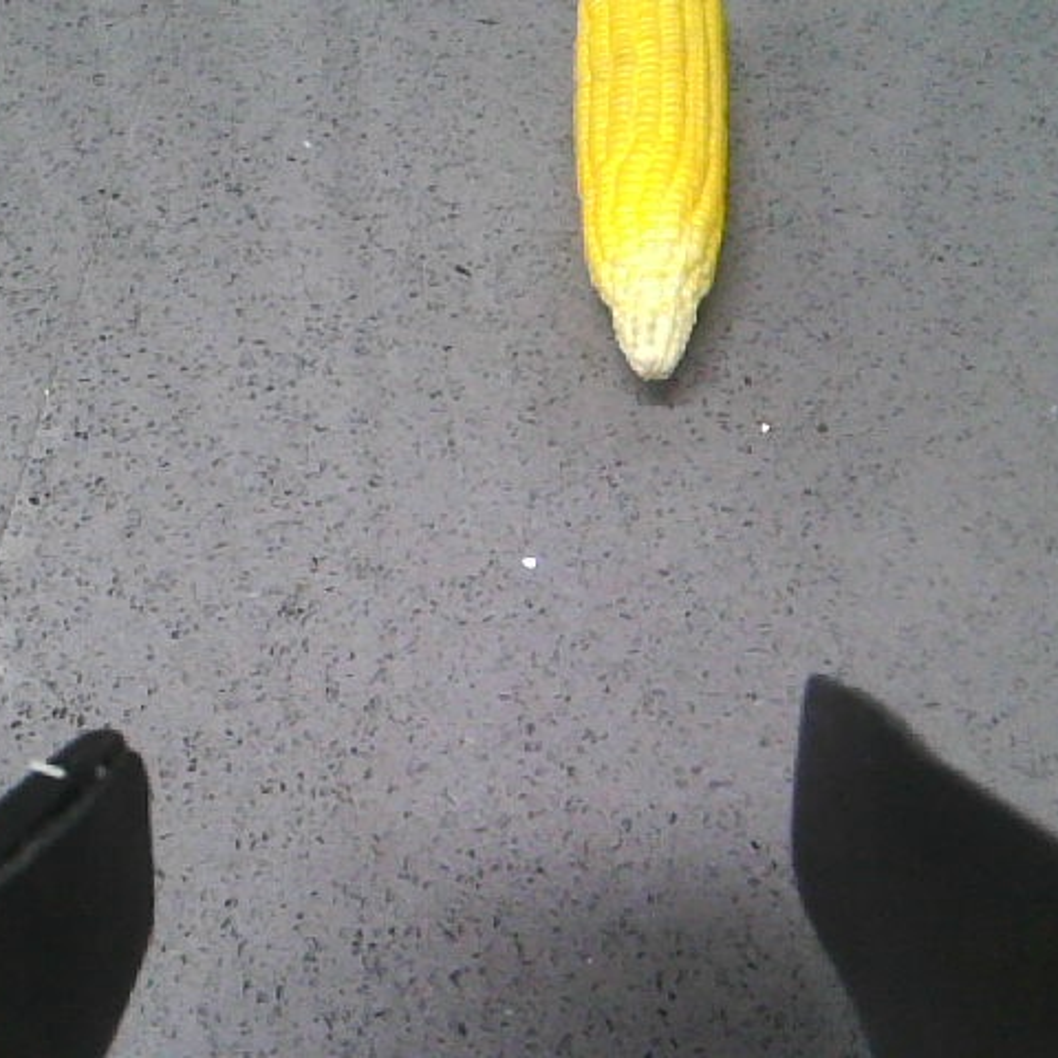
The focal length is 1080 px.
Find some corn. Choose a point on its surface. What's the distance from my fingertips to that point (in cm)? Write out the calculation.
Where the fingertips would meet: pixel (485, 801), depth ≈ 11.7 cm
Corn: pixel (649, 65), depth ≈ 34.9 cm
Forward = object depth − fingertip depth = 34.9 − 11.7 = 23.2 cm
Right of the fingertips ≈ 5.8 cm
Down from the fingertips ≈ -17.2 cm
Straight-line distance = √(forward² + right² + down²) = √(23.2² + 5.8² + (-17.2)²) = 29.5 cm
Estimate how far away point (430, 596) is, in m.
0.301
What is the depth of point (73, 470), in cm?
31.8
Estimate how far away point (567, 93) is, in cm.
40.9
